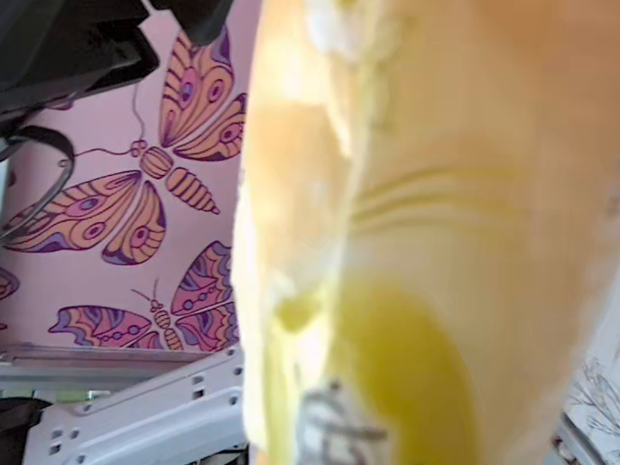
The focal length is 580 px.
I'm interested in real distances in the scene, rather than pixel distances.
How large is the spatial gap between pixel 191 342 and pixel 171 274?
102mm

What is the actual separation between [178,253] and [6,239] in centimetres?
17.7

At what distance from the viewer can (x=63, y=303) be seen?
0.734 m

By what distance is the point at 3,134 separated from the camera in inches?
9.70

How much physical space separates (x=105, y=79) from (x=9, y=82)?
7.1cm

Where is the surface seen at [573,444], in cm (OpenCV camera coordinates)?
(17.4, 12.8, 37.3)

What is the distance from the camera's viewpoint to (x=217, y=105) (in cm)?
66.4

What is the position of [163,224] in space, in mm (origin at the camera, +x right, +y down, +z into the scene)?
(-167, -14, 717)

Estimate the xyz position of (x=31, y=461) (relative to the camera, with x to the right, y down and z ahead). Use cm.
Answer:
(-18.2, 14.0, 43.8)

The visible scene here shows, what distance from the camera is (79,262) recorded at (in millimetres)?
716

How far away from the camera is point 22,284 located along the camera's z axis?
0.712m

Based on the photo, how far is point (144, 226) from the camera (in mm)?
713

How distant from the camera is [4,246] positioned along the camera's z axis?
68.6 centimetres

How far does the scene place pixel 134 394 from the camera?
442 millimetres

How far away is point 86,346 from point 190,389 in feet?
1.260

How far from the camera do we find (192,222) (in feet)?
2.381
